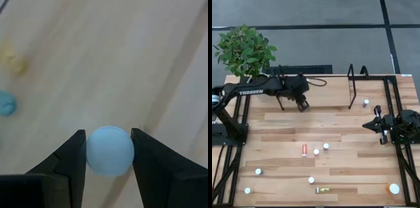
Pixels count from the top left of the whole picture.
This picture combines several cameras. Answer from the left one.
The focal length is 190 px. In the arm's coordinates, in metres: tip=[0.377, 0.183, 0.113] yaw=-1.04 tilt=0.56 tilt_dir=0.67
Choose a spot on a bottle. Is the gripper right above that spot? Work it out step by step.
Bottle: pixel (109, 150)
Spot straight below the gripper: (106, 138)
Offset right in the picture ≈ 0.001 m
Offset up in the picture ≈ -0.006 m
Picture right, in the arm's axes = (cos(yaw), sin(yaw)) = (cos(-1.04), sin(-1.04)) = (0.506, -0.862)
Picture up, in the arm's axes = (-sin(yaw), cos(yaw)) = (0.862, 0.506)
Move = offset right × picture right + offset up × picture up = 0.001 × (0.506, -0.862) + (-0.006) × (0.862, 0.506) = (-0.005, -0.004) m
New position = tip + move = (0.377, 0.183) + (-0.005, -0.004) = (0.372, 0.179) m
Distance to move = √((-0.005)² + (-0.004)²) = 0.006 m
Lined up (within 0.02 m)? 0.006 < 0.02, so yes
